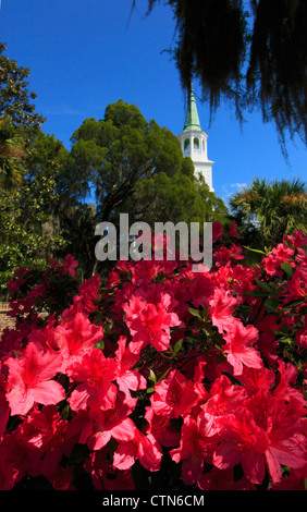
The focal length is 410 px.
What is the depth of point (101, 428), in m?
0.53
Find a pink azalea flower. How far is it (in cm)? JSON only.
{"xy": [33, 379], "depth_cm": 52.9}
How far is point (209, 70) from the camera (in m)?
0.70
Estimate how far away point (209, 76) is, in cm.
70.3
